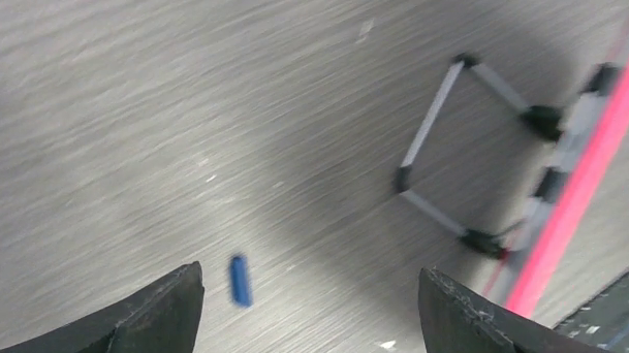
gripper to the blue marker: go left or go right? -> left
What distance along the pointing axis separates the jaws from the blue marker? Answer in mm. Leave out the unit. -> 113
